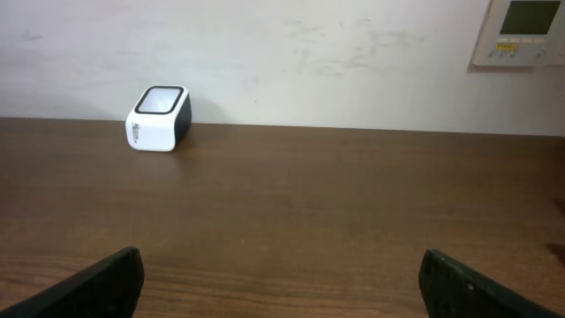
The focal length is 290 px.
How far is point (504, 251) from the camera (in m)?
0.324
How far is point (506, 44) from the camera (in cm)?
51.6
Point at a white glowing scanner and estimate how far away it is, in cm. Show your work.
Pixel: (160, 117)
Edge pixels: (127, 118), (191, 118)
Apparent size = 191 − 127 = 64 px
Actual size ≈ 11.7 cm
Distance = focal length × actual size / apparent size = 290 × 11.7 / 64 = 53.0 cm
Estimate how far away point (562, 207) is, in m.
0.395
